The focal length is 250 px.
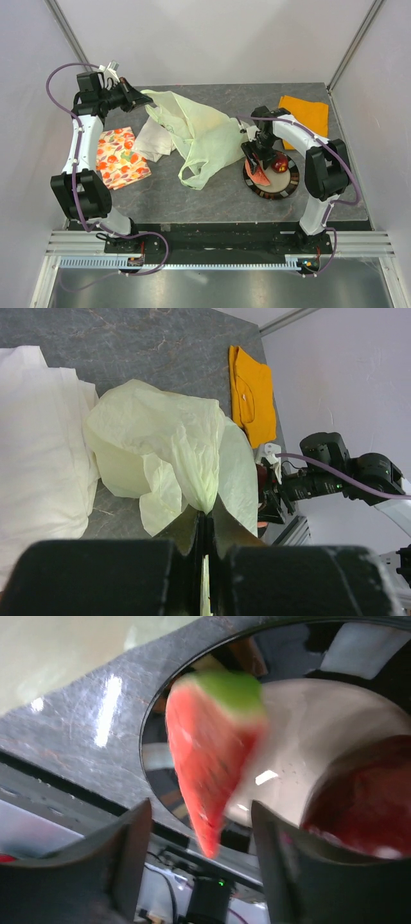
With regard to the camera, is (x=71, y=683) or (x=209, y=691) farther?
(x=71, y=683)

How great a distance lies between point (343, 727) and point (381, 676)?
3.7 centimetres

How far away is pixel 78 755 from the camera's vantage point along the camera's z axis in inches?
9.98

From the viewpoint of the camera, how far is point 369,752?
0.452ft

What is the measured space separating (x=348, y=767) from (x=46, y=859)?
14.4 centimetres

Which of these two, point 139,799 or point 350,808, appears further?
point 139,799

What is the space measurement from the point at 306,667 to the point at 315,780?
90 millimetres

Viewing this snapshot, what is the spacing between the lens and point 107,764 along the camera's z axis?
25.2cm

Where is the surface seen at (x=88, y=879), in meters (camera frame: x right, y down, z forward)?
(-0.033, 0.031, 0.072)

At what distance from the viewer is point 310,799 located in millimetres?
156

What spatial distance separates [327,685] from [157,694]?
3.67 inches

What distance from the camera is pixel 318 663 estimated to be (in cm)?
11.8

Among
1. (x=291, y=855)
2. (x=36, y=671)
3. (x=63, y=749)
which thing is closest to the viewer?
(x=291, y=855)

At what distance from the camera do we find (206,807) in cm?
14.9

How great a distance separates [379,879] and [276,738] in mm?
132

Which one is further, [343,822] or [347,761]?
[347,761]

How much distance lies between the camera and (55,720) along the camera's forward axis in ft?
0.730

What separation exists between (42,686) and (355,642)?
0.698 ft

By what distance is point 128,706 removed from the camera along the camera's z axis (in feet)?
0.626

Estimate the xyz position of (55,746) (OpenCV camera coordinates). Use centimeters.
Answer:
(-14.9, -2.5, 25.1)

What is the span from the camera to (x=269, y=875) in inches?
4.20

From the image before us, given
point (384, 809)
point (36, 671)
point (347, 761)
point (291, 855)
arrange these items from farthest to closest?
point (36, 671) → point (347, 761) → point (384, 809) → point (291, 855)

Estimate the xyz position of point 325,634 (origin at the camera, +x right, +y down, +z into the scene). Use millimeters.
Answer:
(51, -57, 104)
